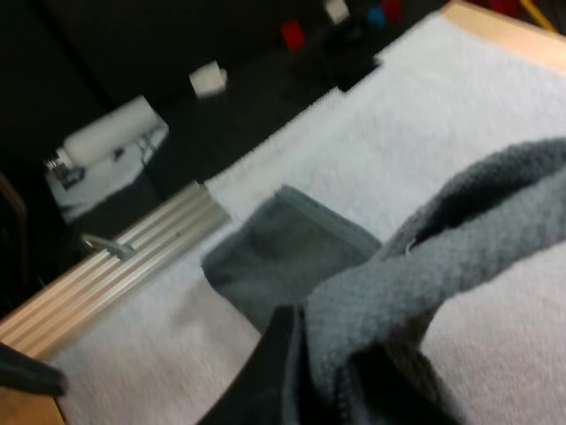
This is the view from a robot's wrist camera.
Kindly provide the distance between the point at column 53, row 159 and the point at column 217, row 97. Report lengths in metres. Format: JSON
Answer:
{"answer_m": 0.324}
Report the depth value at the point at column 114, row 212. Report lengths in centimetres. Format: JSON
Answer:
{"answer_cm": 90.9}
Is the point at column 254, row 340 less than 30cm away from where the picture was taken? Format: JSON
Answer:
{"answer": false}
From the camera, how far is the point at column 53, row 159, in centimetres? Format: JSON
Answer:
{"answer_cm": 100.3}
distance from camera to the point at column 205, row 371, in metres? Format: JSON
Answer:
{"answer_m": 0.514}
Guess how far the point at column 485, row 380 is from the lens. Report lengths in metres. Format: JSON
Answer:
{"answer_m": 0.441}
